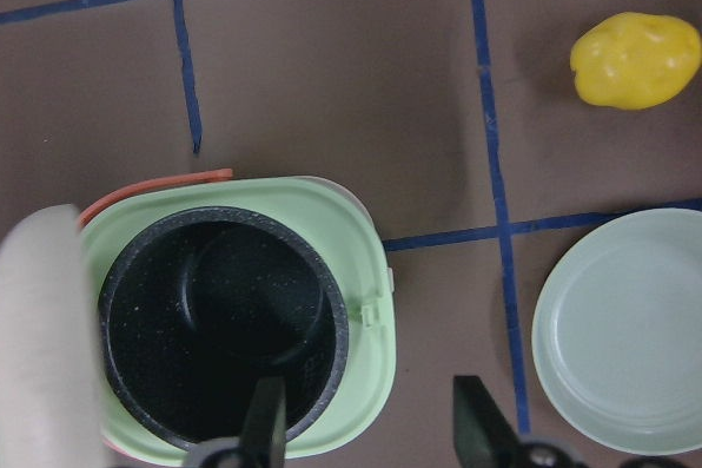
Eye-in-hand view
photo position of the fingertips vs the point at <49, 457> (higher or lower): higher
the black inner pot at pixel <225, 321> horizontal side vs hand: left
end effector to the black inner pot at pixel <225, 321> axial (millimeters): 257
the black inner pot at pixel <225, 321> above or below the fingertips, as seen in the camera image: above
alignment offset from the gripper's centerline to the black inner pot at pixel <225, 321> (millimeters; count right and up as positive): -91, -58
